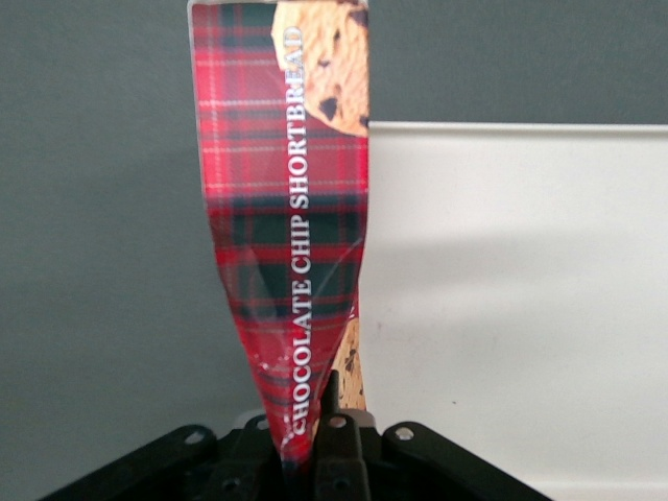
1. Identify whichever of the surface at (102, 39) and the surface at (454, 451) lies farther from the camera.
The surface at (102, 39).
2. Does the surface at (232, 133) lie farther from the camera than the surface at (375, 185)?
No.
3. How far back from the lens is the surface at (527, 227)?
25.5 cm.
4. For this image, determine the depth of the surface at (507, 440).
29.5 cm.
